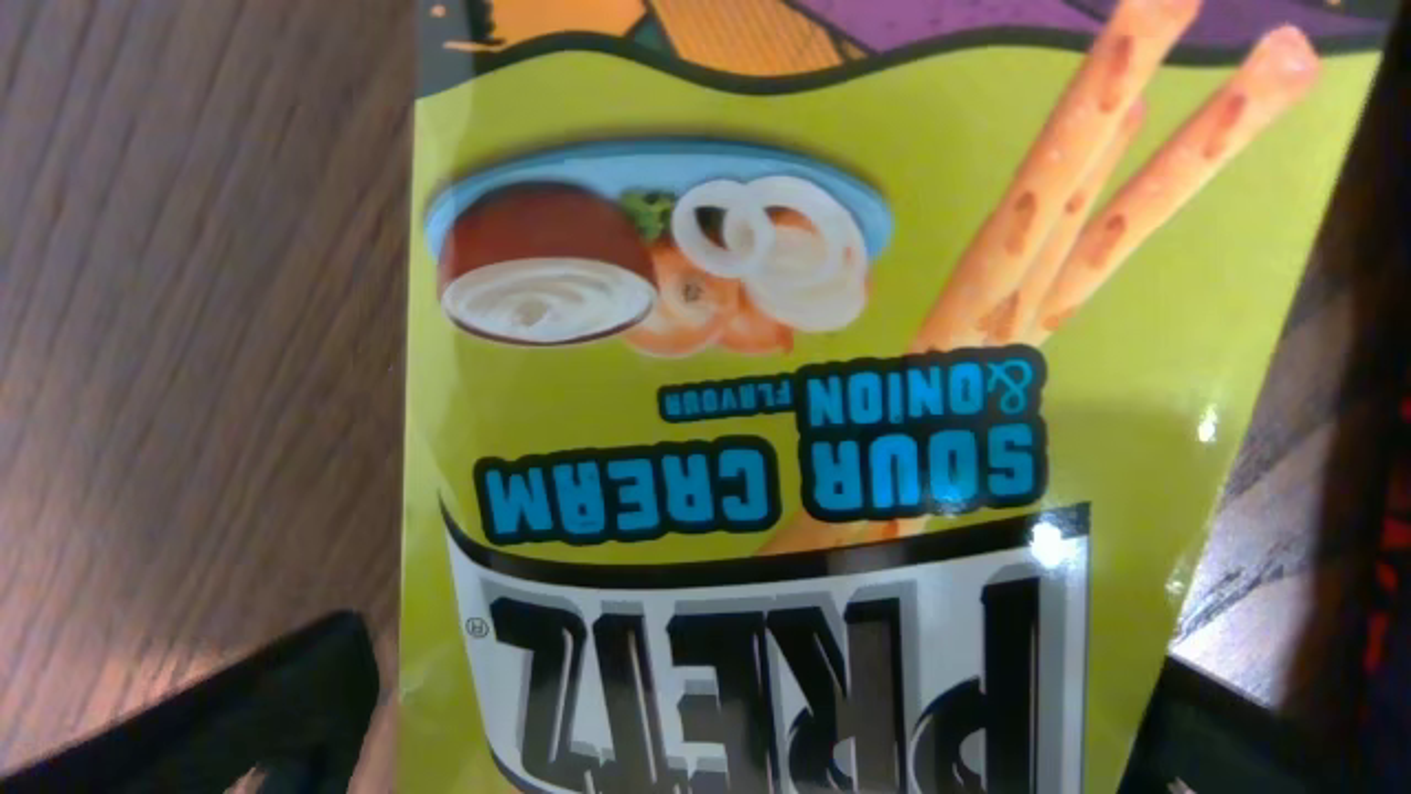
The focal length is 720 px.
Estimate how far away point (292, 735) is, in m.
0.08
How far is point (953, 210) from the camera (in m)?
0.06
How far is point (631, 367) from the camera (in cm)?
6.5
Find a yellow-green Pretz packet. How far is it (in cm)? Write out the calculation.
Location: (860, 254)
Edge pixels: (408, 397), (1253, 397)
Apparent span = 1253 - 408 = 845 px
Real span ~ 7.7 cm
Depth = focal length * real span / apparent span = 720 * 7.7 / 845 = 6.6 cm
